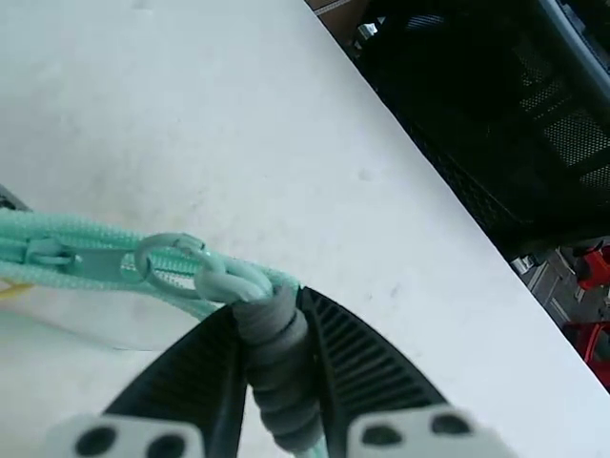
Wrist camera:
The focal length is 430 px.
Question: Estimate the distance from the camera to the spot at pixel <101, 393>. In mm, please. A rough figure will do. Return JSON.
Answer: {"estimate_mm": 292}

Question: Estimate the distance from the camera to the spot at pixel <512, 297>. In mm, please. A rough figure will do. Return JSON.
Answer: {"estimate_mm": 526}

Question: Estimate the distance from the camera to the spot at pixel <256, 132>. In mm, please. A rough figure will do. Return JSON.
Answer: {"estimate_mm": 448}

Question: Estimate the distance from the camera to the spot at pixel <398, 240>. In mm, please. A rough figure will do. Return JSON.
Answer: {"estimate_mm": 477}

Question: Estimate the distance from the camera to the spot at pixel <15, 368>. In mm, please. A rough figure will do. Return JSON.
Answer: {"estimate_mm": 276}

